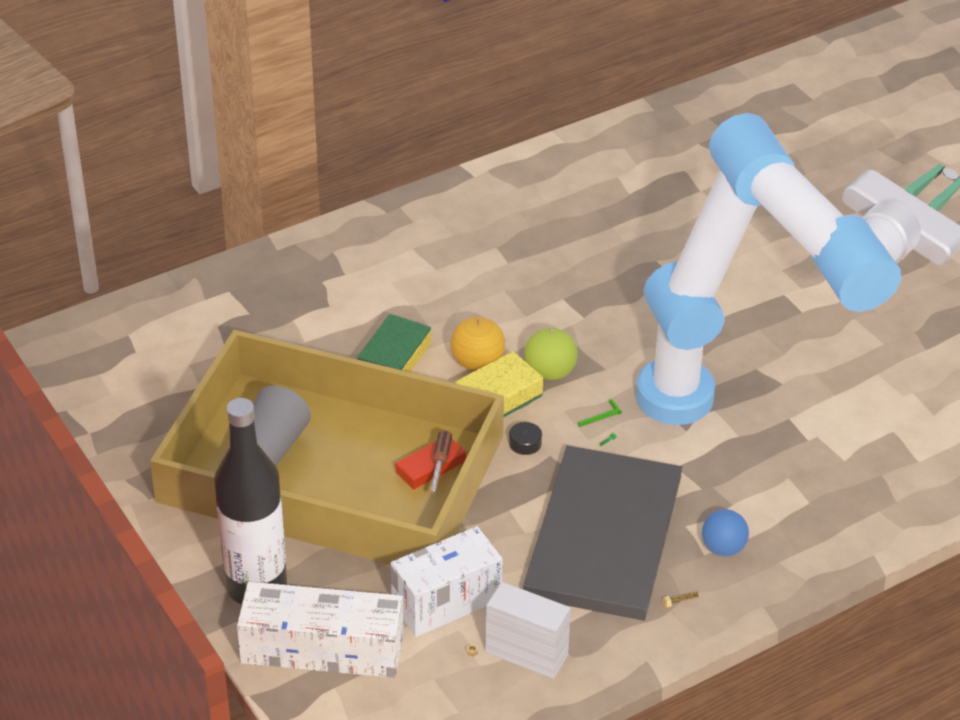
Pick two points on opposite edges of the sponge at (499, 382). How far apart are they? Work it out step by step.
True size: about 7.3 cm
Opposite edges: (490, 364), (515, 410)
Apparent size = sqrt((515 - 490)^2 + (410 - 364)^2) = 52 px
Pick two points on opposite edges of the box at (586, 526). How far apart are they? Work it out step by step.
True size: about 15.3 cm
Opposite edges: (544, 516), (663, 545)
Apparent size = sqrt((663 - 544)^2 + (545 - 516)^2) = 122 px
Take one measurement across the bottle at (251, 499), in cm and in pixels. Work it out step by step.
True size: about 7.4 cm
Opposite edges: (216, 503), (280, 496)
Apparent size = sqrt((280 - 216)^2 + (503 - 496)^2) = 64 px
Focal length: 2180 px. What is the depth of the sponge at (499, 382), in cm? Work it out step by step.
Distance = focal length * true size / apparent size = 2180 * 7.3 / 52 = 306.0 cm
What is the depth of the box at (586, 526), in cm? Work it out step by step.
Distance = focal length * true size / apparent size = 2180 * 15.3 / 122 = 273.4 cm
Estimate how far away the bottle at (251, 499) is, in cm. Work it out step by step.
Distance = focal length * true size / apparent size = 2180 * 7.4 / 64 = 252.1 cm
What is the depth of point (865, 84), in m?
3.457
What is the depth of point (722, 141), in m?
2.668
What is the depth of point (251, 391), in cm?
292.4
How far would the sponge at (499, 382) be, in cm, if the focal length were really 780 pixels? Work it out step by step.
Distance = focal length * true size / apparent size = 780 * 7.3 / 52 = 109.5 cm
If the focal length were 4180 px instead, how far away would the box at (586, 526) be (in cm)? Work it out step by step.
Distance = focal length * true size / apparent size = 4180 * 15.3 / 122 = 524.2 cm
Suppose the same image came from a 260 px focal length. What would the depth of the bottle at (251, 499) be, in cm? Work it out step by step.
Distance = focal length * true size / apparent size = 260 * 7.4 / 64 = 30.1 cm
